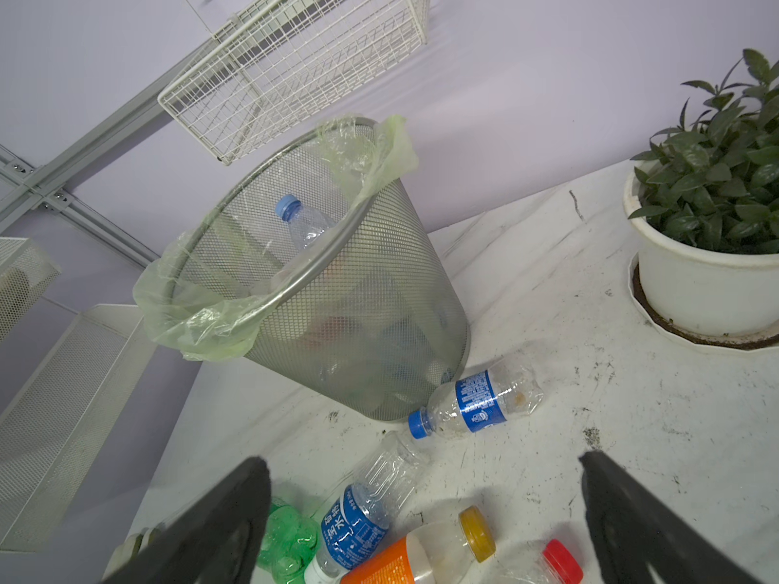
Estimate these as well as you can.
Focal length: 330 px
Query: Scanning the photo from its right edge to its left, does the centre come after or before the red cap near (x=558, y=556)?
Result: after
Query: In an image editor, if I drag the plant horizontally until it overlaps the gripper, which direction, right or left, do I drag?
Result: left
Query: From the camera's spot, on which side of the red cap near (x=558, y=556) should I tell someone to look for the plant, left or right?
Result: right
